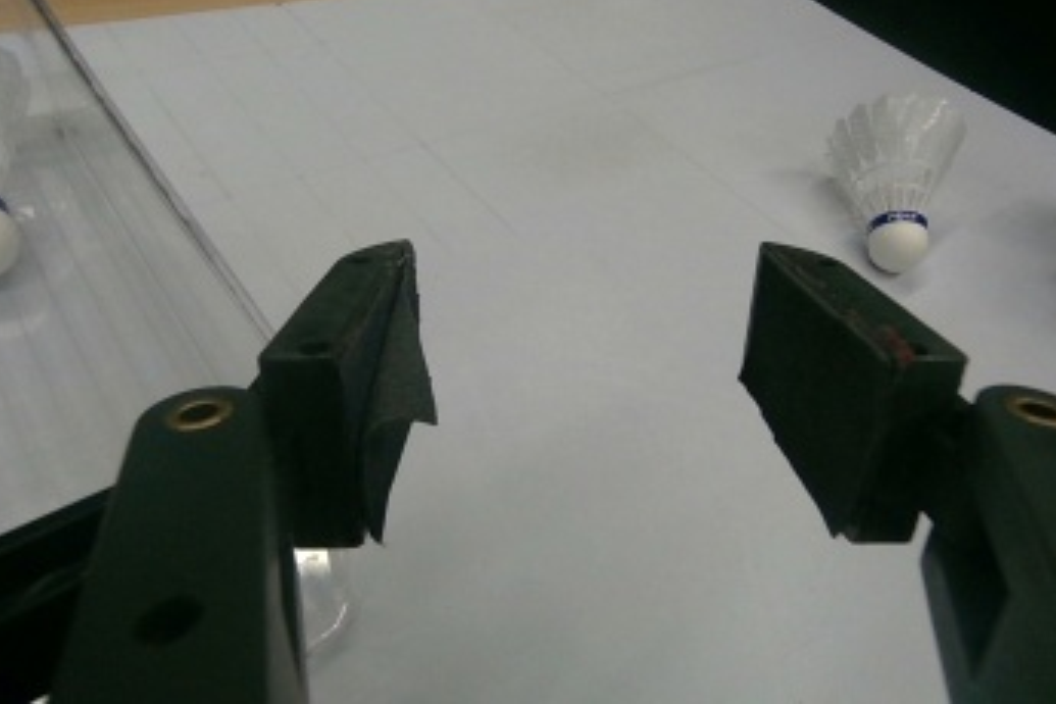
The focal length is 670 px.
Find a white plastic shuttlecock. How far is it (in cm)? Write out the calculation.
Location: (895, 142)
Opposite edges: (830, 157), (932, 190)
Apparent size = √((932 − 830)² + (190 − 157)²) = 107 px
Physical size ≈ 5.0 cm
Distance from the camera = focal length × physical size ÷ apparent size = 670 × 5.0 ÷ 107 = 31.3 cm
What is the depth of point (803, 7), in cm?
53.2
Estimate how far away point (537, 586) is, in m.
0.183
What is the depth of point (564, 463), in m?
0.211
